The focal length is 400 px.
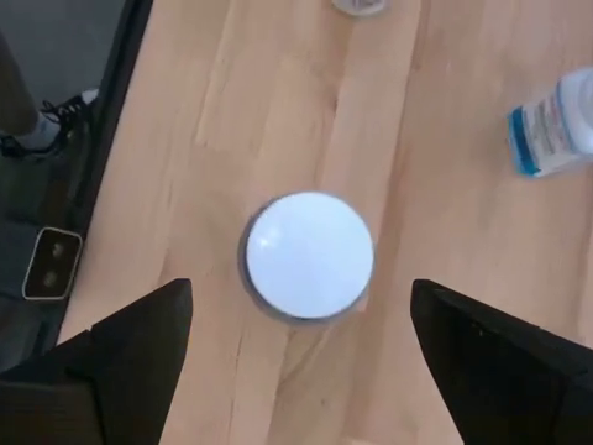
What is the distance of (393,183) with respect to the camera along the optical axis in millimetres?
279

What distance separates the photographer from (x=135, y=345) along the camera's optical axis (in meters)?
0.069

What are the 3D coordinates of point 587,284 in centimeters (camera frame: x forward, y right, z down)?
(27.7, 19.3, 4.1)

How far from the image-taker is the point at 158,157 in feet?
0.897

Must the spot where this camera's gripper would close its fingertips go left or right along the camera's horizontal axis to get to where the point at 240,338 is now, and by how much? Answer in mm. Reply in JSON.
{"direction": "left", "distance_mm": 40}

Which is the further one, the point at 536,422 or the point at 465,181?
the point at 465,181

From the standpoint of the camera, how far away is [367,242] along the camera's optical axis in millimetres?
158

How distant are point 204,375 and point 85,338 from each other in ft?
0.667

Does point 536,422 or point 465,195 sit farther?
point 465,195

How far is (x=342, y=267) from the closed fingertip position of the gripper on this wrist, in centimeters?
4.8

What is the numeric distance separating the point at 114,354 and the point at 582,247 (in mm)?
310

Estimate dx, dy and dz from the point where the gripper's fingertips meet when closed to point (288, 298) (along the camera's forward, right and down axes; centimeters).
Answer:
(4.2, -0.6, 1.0)

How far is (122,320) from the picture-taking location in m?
0.075

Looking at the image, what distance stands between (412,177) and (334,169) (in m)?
0.054

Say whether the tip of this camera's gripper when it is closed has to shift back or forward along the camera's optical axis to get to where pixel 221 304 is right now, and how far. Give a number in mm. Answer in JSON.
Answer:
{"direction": "forward", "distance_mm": 152}

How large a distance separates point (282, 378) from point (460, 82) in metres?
0.240

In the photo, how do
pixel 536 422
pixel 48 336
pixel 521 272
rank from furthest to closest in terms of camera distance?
pixel 521 272
pixel 48 336
pixel 536 422

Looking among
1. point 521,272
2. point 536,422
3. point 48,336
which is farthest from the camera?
point 521,272

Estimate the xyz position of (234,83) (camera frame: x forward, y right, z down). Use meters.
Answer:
(0.284, -0.045, -0.099)

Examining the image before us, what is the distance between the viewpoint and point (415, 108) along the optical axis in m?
0.288

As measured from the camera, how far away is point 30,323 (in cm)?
25.0

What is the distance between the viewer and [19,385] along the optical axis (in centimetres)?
4.1

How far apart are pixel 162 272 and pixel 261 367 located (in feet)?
0.296

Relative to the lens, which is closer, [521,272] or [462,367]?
[462,367]

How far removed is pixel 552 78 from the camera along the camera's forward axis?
297mm

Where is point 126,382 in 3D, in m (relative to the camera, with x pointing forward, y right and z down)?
(0.066, -0.029, 0.027)

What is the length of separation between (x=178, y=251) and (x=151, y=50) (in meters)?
0.149
